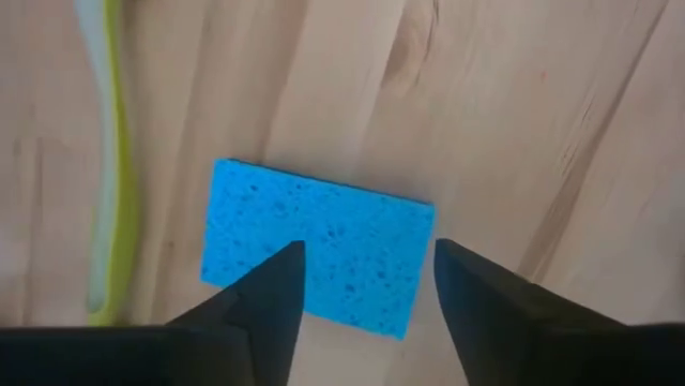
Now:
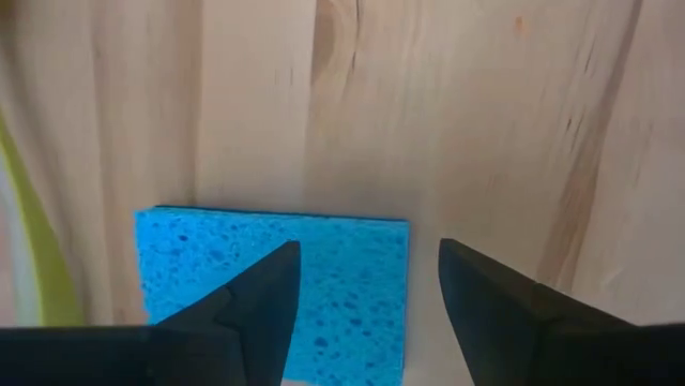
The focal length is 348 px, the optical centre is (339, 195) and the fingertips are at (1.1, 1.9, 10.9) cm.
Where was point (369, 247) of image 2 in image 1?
[404, 219]
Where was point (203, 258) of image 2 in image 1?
[268, 207]
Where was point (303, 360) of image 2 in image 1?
[331, 301]
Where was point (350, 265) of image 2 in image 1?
[386, 229]
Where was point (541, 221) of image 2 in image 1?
[531, 221]
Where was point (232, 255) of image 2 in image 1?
[293, 208]
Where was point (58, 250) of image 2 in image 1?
[135, 177]
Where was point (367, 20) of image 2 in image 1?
[434, 48]
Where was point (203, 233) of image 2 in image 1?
[272, 186]
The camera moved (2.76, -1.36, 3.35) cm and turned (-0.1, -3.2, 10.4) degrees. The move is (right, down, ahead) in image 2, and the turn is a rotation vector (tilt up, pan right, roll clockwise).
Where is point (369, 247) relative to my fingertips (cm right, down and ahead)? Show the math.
Match in image 1: (404, 219)
Lens distortion: small
With the camera's turn undone = (404, 219) rotated by (0.1, 3.2, -10.4) degrees = (428, 205)
Parallax in x = 428 - 369 = 59 px
Pixels from centre = 428 - 339 = 89 px
Depth = (focal length * move right - pixels from centre * move ahead) / parallax = (348 * 2.76 - 89 * 3.35) / 59 = (960.48 - 298.15) / 59 = 662.33 / 59 = 11.2 cm
Right of the camera = (x - centre x) * depth / focal length = (369 - 339) * 11.2 / 348 = 1.0 cm
Down from the camera = (y - centre y) * depth / focal length = (247 - 195) * 11.2 / 348 = 1.7 cm
Offset = (right, down, depth) - fingertips = (1.0, 1.7, 11.2) - (1.1, 1.9, 10.9) = (-0.1, -0.2, 0.3) cm
Between the fingers? yes
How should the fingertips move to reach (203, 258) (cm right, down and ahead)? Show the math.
Match in image 1: (268, 207)
Lens distortion: small
With the camera's turn undone = (268, 207) rotated by (0.1, 3.2, -10.4) degrees = (291, 217)
Parallax in x = 291 - 203 = 88 px
Pixels from centre = 291 - 339 = -48 px
Depth = (focal length * move right - pixels from centre * move ahead) / parallax = (348 * 2.76 - (-48) * 3.35) / 88 = (960.48 - (-160.8)) / 88 = 1121.28 / 88 = 12.7 cm
Right of the camera = (x - centre x) * depth / focal length = (203 - 339) * 12.7 / 348 = -5.0 cm
Down from the camera = (y - centre y) * depth / focal length = (258 - 195) * 12.7 / 348 = 2.3 cm
Offset = (right, down, depth) - fingertips = (-5.0, 2.3, 12.7) - (1.1, 1.9, 10.9) = (-6.1, 0.4, 1.8) cm
Between the fingers? no
